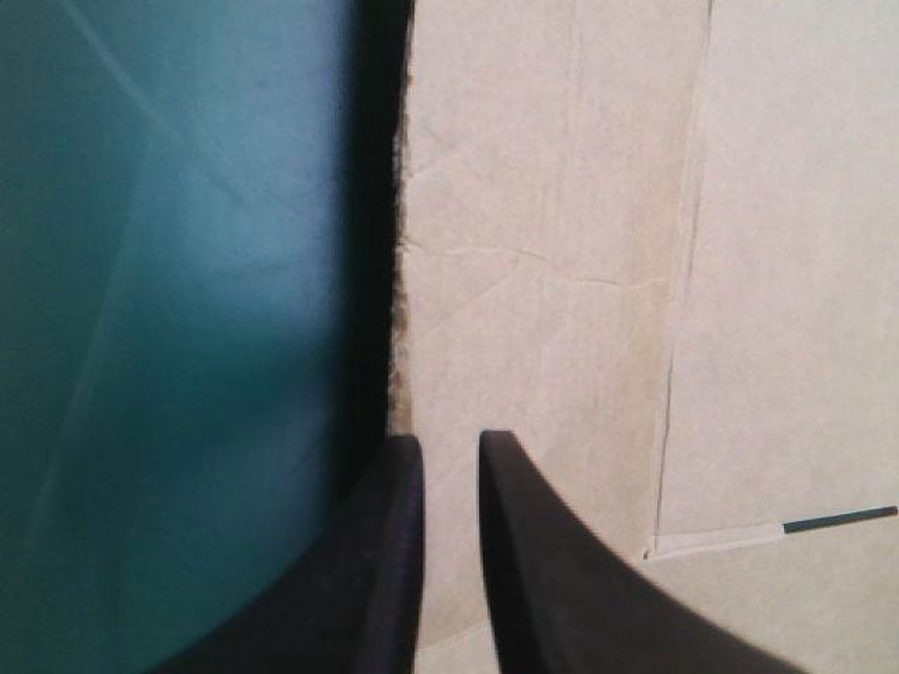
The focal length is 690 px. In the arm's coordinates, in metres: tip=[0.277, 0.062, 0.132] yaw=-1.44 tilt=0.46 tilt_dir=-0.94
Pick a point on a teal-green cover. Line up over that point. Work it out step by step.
Teal-green cover: at (170, 280)
Spot straight below the gripper: (351, 395)
Gap right in the image ≈ -0.040 m
Gap up in the image ≈ 0.033 m
Image right, in the arm's axes = (cos(yaw), sin(yaw)) = (cos(-1.44), sin(-1.44)) = (0.130, -0.991)
Image up, in the arm's axes = (-sin(yaw), cos(yaw)) = (0.991, 0.130)
Move = gap right × image right + gap up × image up = -0.040 × (0.130, -0.991) + 0.033 × (0.991, 0.130) = (0.028, 0.044) m
Target = tip + move = (0.277, 0.062) + (0.028, 0.044) = (0.305, 0.106) m
Distance to move = √(0.028² + 0.044²) = 0.052 m
Lined up before the move (within 0.02 m)? 0.052 ≥ 0.02, so no
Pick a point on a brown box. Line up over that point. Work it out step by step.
Brown box: at (561, 211)
Spot straight below the gripper: (351, 395)
Gap right in the image ≈ 0.057 m
Gap up in the image ≈ 0.045 m
Image right, in the arm's axes = (cos(yaw), sin(yaw)) = (cos(-1.44), sin(-1.44)) = (0.130, -0.991)
Image up, in the arm's axes = (-sin(yaw), cos(yaw)) = (0.991, 0.130)
Move = gap right × image right + gap up × image up = 0.057 × (0.130, -0.991) + 0.045 × (0.991, 0.130) = (0.052, -0.051) m
Target = tip + move = (0.277, 0.062) + (0.052, -0.051) = (0.329, 0.011) m
Distance to move = √(0.052² + (-0.051)²) = 0.073 m
Lined up before the move (within 0.02 m)? 0.073 ≥ 0.02, so no
